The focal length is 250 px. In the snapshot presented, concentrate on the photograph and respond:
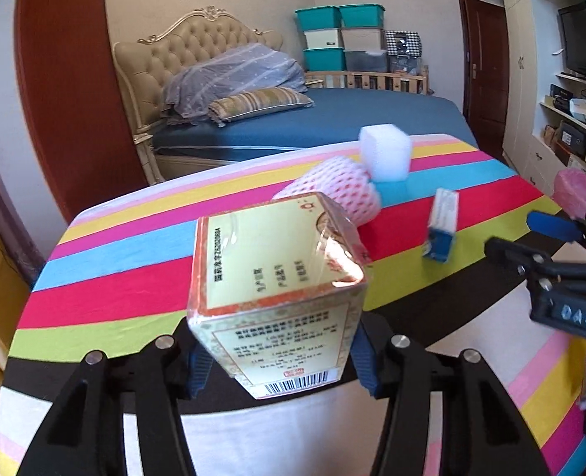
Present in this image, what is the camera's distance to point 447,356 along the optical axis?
71 millimetres

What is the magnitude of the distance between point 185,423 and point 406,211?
0.279 m

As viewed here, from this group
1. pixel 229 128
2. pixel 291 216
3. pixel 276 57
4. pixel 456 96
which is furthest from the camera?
pixel 456 96

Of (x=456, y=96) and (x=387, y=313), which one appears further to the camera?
(x=456, y=96)

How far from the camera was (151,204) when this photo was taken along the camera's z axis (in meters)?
0.336

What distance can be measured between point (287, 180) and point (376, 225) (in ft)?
0.481

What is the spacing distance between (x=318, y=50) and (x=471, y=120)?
7.937 ft

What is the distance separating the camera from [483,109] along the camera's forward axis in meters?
2.522

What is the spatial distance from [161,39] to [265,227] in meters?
2.193

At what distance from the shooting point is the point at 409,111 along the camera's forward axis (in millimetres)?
1186

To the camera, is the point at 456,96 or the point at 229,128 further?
the point at 456,96

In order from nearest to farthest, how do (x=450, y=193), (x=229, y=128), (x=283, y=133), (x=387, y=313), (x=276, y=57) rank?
(x=387, y=313), (x=450, y=193), (x=283, y=133), (x=229, y=128), (x=276, y=57)

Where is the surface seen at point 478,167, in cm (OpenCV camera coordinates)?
(31.7, -11.7, 33.6)

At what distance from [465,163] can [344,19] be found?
3.330 m

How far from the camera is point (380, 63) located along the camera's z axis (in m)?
2.508

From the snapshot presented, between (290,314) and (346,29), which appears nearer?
(290,314)

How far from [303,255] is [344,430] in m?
0.110

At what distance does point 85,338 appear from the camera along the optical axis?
0.162 metres

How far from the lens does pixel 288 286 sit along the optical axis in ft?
0.238

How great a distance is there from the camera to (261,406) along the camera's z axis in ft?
0.419

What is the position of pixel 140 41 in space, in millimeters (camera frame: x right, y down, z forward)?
(-1114, -1446, 1193)

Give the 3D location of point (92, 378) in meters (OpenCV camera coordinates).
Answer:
(-0.059, 0.043, 0.049)

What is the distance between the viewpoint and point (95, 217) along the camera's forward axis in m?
0.337
